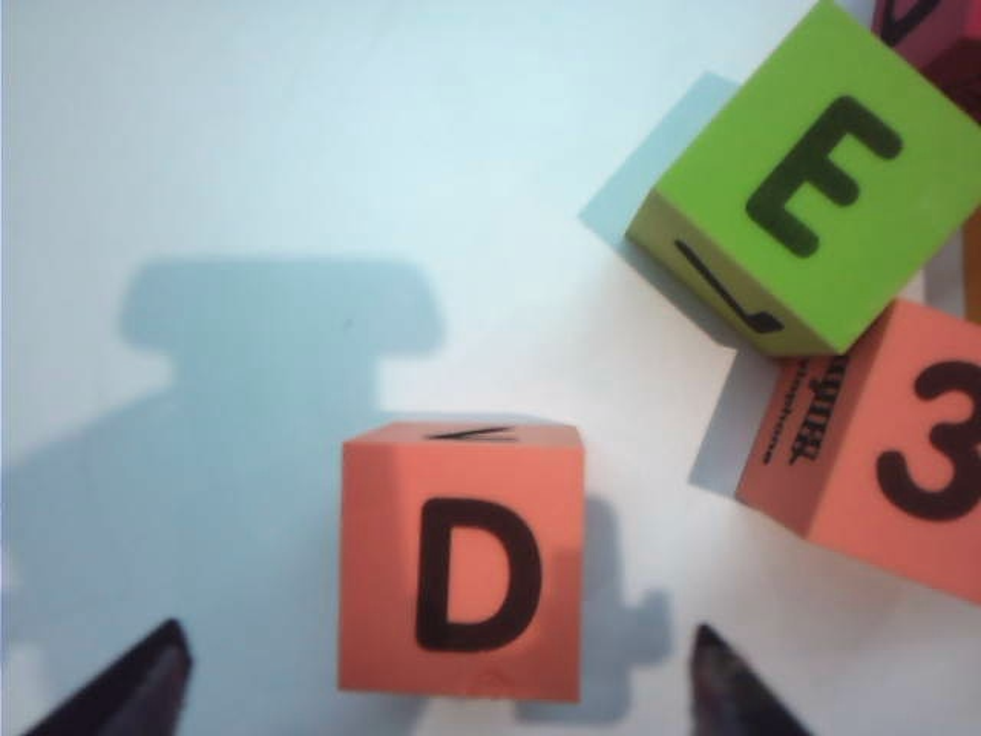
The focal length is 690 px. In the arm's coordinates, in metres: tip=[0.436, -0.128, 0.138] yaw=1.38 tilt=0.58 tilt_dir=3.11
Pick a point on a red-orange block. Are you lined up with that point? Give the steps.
Red-orange block: at (863, 460)
Where the gripper would land: (479, 573)
Error right in the image: about 0.074 m
Error up in the image: about 0.024 m
Image right, in the arm's axes = (cos(yaw), sin(yaw)) = (cos(1.38), sin(1.38)) = (0.190, 0.982)
Image up, in the arm's axes = (-sin(yaw), cos(yaw)) = (-0.982, 0.190)
Move = error right * image right + error up * image up = 0.074 * (0.190, 0.982) + 0.024 * (-0.982, 0.190) = (-0.010, 0.077) m
Goal = tip + move = (0.436, -0.128) + (-0.010, 0.077) = (0.426, -0.051) m
Distance to move = sqrt((-0.010)^2 + 0.077^2) = 0.078 m
Lined up (within 0.02 m)? 0.078 >= 0.02, so no
